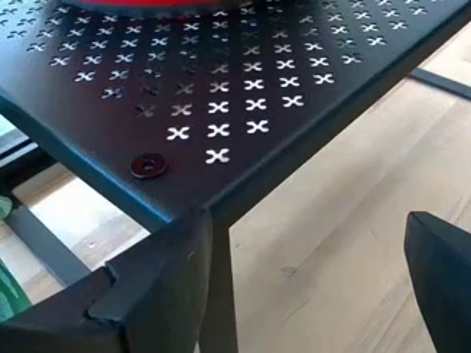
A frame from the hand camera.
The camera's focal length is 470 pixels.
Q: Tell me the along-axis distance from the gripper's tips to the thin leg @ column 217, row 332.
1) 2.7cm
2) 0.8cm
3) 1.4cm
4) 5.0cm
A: 1
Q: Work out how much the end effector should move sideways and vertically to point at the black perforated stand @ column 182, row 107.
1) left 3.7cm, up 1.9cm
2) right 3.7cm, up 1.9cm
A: 1
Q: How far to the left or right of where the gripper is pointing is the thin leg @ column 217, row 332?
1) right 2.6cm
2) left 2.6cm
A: 2
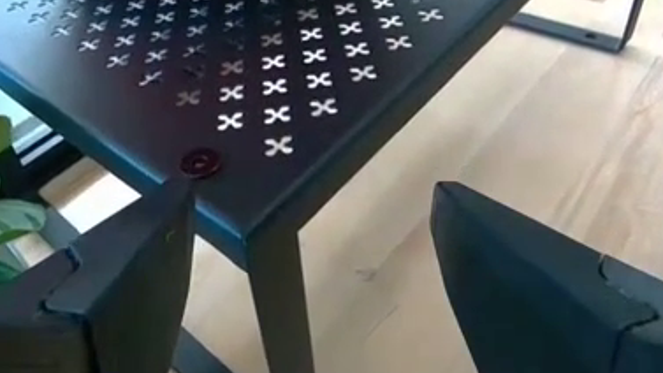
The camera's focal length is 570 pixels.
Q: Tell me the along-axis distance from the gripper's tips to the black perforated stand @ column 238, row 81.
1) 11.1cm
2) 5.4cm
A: 2
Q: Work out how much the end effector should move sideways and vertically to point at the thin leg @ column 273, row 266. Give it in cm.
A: Left 0.8cm, down 2.0cm
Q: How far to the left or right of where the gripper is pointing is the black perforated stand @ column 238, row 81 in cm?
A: Left 1.7cm
